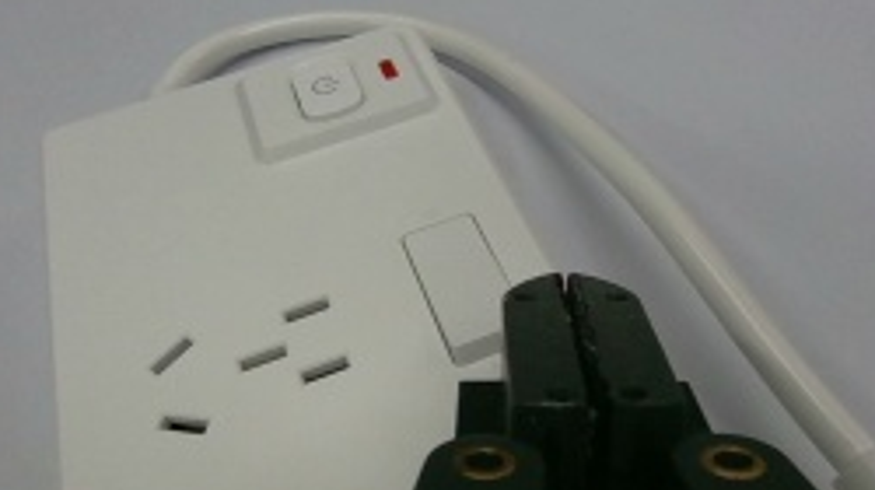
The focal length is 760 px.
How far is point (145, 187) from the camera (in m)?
0.149
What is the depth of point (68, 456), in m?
0.116
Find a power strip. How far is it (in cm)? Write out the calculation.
Position in the image: (292, 243)
Edge pixels: (60, 427), (500, 181)
Size in pixels = sqrt((500 - 60)^2 + (427 - 181)^2) = 504 px
True size ≈ 8.5 cm
Distance from the camera = focal length * true size / size in pixels = 760 * 8.5 / 504 = 12.8 cm
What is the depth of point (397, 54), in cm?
16.5
